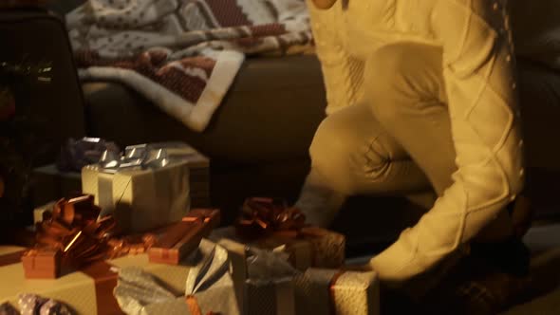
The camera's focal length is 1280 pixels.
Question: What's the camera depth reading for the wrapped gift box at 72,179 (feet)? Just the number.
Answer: 8.1

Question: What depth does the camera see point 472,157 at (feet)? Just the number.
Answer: 7.7

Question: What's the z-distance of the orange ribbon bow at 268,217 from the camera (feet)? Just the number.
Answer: 7.8

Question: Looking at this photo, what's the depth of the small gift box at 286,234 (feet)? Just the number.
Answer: 7.8

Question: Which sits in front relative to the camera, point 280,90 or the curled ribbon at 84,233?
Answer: curled ribbon at 84,233

